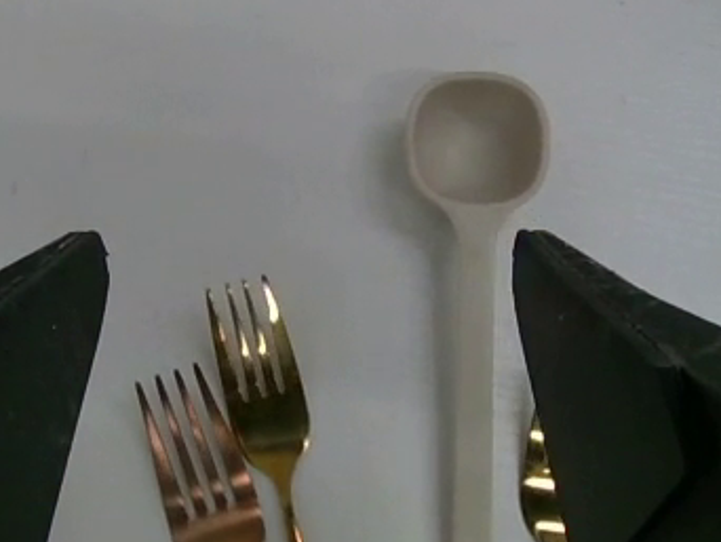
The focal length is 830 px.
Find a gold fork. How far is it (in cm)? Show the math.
Position in the image: (213, 515)
Edge pixels: (170, 523), (257, 500)
Size in pixels = √((257 - 170)² + (523 - 500)²) = 90 px
Physical size ≈ 2.6 cm
Distance from the camera = focal length × physical size / size in pixels = 830 × 2.6 / 90 = 24.0 cm
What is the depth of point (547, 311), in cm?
12.4
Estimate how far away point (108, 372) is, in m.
0.258
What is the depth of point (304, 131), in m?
0.290
